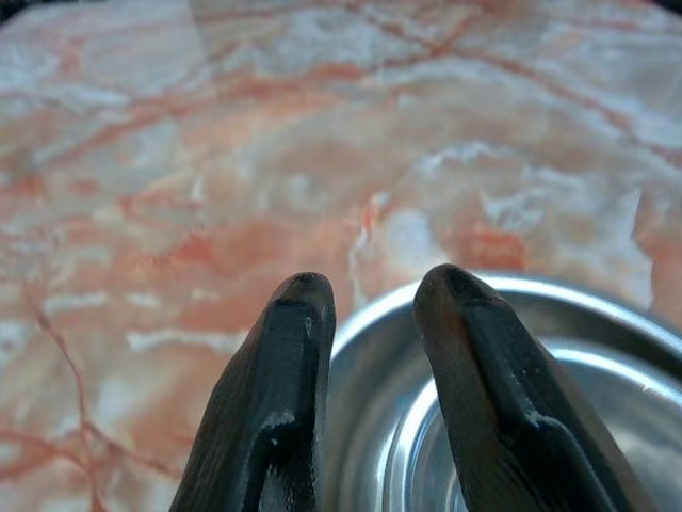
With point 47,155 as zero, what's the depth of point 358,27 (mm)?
Point 358,27 sits 173 millimetres further back.
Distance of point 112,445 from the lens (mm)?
The depth is 185 millimetres.
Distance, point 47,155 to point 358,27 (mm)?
371 millimetres
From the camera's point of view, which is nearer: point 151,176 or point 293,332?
Point 293,332 is closer to the camera.
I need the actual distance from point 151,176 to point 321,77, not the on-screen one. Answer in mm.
About 200 millimetres apart.
